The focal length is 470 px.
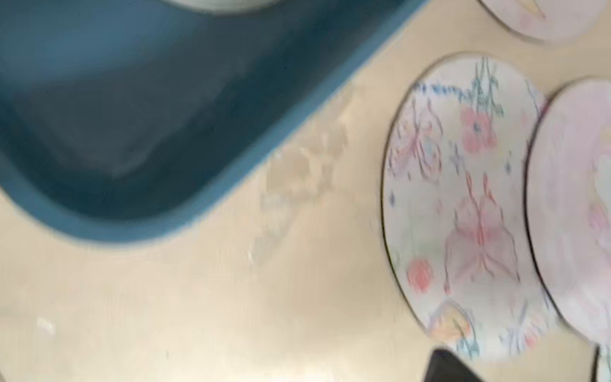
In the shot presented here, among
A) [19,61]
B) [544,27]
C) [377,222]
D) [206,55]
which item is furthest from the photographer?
[544,27]

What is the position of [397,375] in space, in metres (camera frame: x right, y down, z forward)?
(0.048, 0.096, 0.305)

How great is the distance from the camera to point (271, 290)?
0.860 feet

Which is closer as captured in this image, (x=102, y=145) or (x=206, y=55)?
(x=102, y=145)

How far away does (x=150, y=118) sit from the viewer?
21.8 centimetres

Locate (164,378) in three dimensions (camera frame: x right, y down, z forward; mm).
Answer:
(-69, 83, 235)

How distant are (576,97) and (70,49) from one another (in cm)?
35.2

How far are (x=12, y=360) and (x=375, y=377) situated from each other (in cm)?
19.1

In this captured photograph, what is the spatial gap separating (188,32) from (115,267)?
11.2cm

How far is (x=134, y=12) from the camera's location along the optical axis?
209mm

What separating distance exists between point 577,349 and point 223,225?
27.2cm

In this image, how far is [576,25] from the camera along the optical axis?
1.250 ft

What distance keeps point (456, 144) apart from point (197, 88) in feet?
0.579

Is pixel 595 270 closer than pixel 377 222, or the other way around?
pixel 377 222

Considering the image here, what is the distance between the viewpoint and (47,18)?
19.0 cm

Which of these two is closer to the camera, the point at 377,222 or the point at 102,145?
the point at 102,145

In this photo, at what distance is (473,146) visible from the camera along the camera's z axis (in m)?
0.331

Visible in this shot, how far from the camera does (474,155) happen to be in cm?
33.1

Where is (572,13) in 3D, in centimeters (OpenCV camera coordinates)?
(19.5, -12.7, 37.9)

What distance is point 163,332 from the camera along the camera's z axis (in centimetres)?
23.4

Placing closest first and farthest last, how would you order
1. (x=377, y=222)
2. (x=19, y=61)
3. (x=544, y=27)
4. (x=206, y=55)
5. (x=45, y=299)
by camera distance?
(x=19, y=61), (x=45, y=299), (x=206, y=55), (x=377, y=222), (x=544, y=27)

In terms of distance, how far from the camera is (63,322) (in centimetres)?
21.0

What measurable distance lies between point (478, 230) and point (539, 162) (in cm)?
7.0
